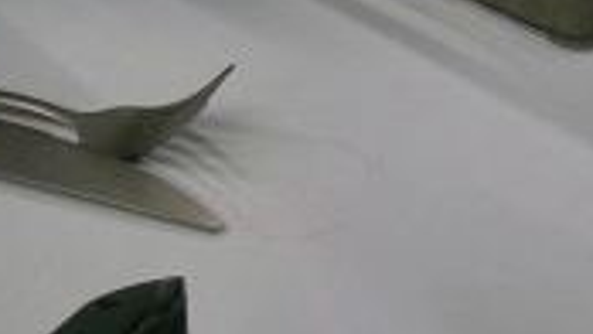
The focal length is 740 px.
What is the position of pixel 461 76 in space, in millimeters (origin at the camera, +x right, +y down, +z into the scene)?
(51, -28, 228)

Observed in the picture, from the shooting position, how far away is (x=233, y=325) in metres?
0.177

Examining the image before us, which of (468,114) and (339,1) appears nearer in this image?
(468,114)

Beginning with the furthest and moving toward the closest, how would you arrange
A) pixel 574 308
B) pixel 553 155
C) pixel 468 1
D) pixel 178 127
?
1. pixel 468 1
2. pixel 178 127
3. pixel 553 155
4. pixel 574 308

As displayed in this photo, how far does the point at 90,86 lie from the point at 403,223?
4.90 inches

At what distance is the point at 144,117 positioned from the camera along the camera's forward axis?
0.778 ft

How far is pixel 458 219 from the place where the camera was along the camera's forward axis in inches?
7.37

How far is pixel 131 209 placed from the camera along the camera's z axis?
21.0 cm

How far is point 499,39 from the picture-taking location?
23.9 centimetres

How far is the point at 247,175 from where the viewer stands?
0.215 meters

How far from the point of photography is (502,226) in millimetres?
182

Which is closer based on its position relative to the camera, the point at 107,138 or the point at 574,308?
the point at 574,308

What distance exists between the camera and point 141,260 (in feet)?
0.653

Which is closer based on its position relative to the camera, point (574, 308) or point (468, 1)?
point (574, 308)

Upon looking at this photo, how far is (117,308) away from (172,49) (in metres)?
0.189

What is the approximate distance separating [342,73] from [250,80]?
0.098ft

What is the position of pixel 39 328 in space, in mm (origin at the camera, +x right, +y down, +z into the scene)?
(-63, 40, 189)

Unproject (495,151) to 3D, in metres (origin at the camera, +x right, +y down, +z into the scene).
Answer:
(0.055, -0.004, 0.202)

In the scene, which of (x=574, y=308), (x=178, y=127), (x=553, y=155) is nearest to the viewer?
(x=574, y=308)

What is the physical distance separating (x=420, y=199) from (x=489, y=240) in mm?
23

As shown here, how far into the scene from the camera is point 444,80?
0.229 metres

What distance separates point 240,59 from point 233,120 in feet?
0.104

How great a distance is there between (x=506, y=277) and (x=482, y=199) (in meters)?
0.027
